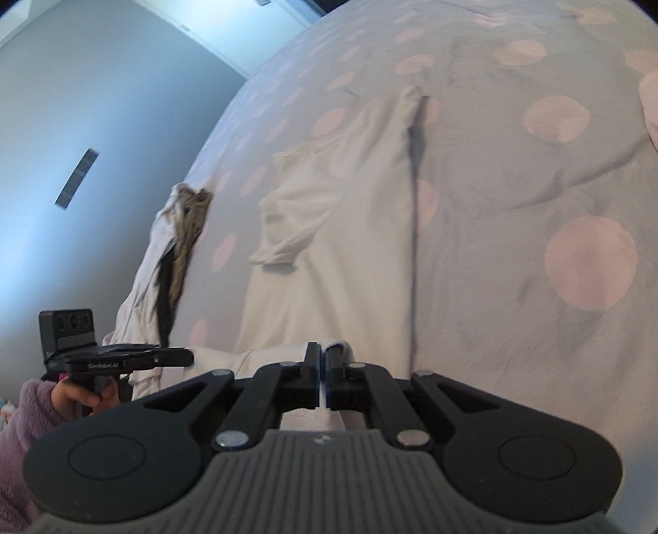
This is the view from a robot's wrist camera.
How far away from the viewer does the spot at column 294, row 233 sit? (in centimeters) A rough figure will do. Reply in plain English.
The spot at column 294, row 233 is at a depth of 33 cm.
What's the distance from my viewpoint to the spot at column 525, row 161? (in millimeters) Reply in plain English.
The distance between the lens and the spot at column 525, row 161 is 205 mm.
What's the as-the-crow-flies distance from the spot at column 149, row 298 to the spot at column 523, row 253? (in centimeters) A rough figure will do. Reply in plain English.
Going straight from the spot at column 149, row 298 to the spot at column 523, row 253 covers 65 cm.
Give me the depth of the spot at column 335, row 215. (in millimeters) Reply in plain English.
Measured from the camera, the spot at column 335, row 215 is 302 mm away.
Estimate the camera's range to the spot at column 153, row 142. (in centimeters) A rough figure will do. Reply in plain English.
The estimated depth of the spot at column 153, row 142 from the camera is 176 cm.
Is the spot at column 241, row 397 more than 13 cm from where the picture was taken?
no
